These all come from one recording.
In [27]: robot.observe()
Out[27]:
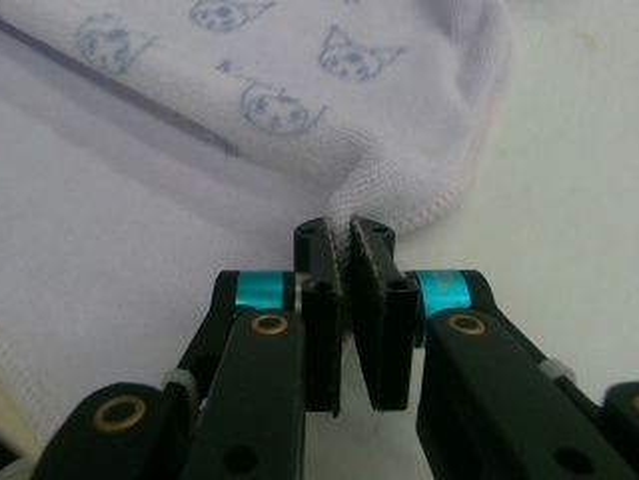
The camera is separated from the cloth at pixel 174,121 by 13 cm.
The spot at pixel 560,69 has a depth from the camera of 16 cm.
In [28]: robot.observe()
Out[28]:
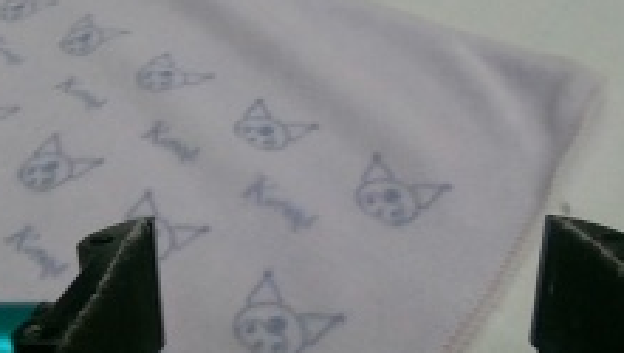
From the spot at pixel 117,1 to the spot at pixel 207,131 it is 11 cm.
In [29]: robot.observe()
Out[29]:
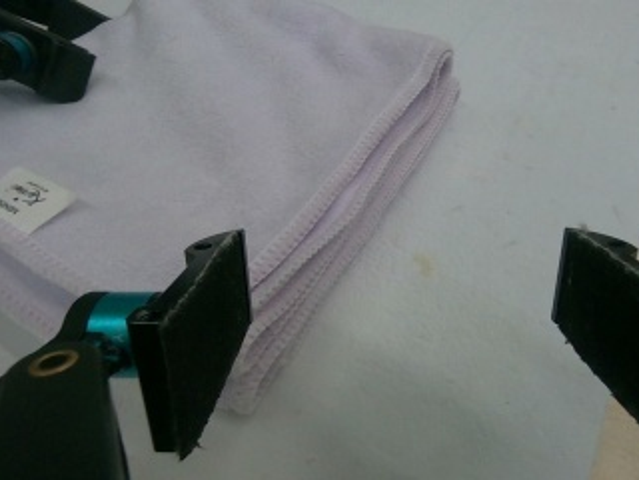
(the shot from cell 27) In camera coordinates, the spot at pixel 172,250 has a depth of 10 cm.
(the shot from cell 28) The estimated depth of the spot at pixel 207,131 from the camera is 23 cm.
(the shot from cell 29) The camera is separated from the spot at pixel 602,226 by 17 cm.
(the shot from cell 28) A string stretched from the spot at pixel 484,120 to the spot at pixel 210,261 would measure 11 cm.
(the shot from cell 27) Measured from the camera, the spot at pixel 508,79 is 16 cm away.
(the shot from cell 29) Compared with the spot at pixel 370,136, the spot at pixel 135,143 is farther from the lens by 3 cm.
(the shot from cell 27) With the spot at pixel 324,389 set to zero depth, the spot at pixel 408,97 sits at 7 cm.
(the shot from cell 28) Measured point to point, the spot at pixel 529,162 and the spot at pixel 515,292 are 5 cm apart.
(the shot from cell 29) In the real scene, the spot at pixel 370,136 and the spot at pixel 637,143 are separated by 14 cm, point to point.
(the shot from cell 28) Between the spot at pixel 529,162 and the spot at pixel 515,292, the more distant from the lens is the spot at pixel 529,162.
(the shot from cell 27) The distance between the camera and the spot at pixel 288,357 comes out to 6 cm.
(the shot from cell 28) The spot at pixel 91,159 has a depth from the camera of 22 cm.
